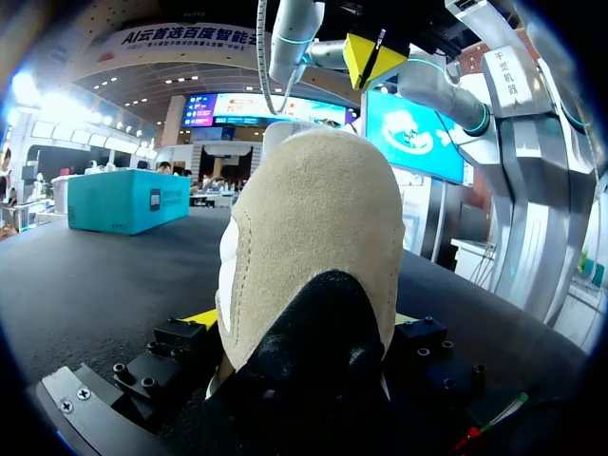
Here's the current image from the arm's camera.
Between point x=329, y=74 and point x=383, y=120, the more distant from the lens is point x=329, y=74.
Checking point x=422, y=206 against point x=319, y=79, the farther from the camera turns out to be point x=319, y=79.
The image puts point x=415, y=106 at a depth of 4.4 ft.
The depth at point x=220, y=127 is 19.1 ft.
Measured from the camera, point x=198, y=332 is 0.2 ft away.
Measured point to point, point x=422, y=206 and point x=415, y=106 are 3.6 ft apart.
